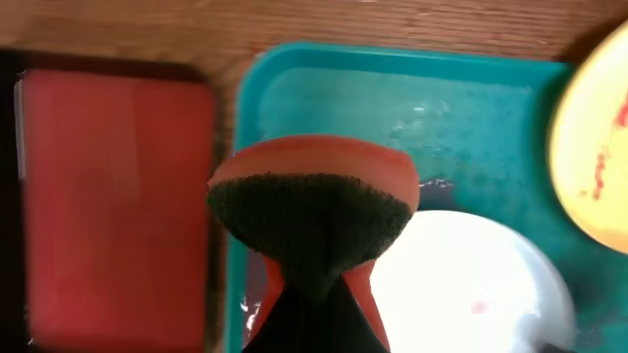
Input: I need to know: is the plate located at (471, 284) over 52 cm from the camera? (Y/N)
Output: N
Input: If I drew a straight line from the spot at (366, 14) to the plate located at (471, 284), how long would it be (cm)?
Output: My estimate is 23.5 cm.
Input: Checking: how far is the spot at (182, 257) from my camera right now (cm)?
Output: 27.7 cm.
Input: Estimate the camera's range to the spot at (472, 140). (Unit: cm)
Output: The depth is 25.2 cm.
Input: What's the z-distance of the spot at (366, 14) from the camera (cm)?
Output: The camera is 24.6 cm from the spot at (366, 14).
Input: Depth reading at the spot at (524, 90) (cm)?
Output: About 24.5 cm from the camera.
